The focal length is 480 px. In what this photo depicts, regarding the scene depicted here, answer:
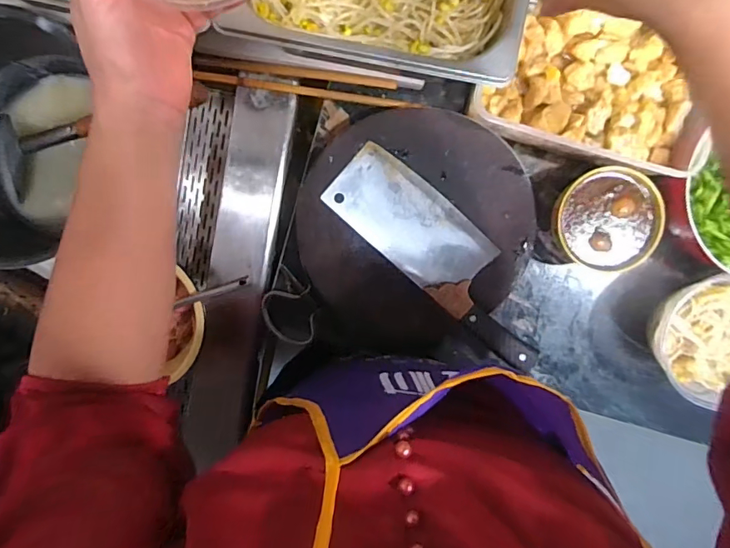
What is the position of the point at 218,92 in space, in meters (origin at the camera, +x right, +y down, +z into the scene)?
(-0.173, -0.214, 0.554)

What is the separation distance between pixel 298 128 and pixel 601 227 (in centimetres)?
34.5

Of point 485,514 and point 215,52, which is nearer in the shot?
point 485,514

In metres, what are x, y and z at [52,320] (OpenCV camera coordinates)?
(-0.209, 0.031, 0.309)

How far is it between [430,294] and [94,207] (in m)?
0.334

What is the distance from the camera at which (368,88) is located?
0.524 meters

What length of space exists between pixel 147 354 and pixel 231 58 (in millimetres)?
323

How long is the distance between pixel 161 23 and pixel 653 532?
1.871 feet

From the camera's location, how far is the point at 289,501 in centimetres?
25.7

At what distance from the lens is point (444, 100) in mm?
513

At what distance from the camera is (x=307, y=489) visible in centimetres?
26.5

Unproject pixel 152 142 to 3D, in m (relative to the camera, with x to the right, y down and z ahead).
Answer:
(-0.133, -0.082, 0.292)

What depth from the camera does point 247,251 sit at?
538 millimetres

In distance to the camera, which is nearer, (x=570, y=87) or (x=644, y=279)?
(x=570, y=87)

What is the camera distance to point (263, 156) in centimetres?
52.5

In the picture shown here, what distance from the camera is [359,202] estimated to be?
1.676 ft

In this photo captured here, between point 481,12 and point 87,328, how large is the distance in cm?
42.3

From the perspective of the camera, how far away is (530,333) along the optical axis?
0.578 meters

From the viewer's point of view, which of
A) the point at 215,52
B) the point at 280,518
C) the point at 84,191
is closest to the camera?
the point at 280,518

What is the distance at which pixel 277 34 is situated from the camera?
42.3 cm

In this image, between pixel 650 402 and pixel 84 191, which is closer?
pixel 84 191

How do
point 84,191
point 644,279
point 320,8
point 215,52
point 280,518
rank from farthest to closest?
point 644,279, point 215,52, point 320,8, point 84,191, point 280,518

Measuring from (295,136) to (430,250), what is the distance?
0.197 m
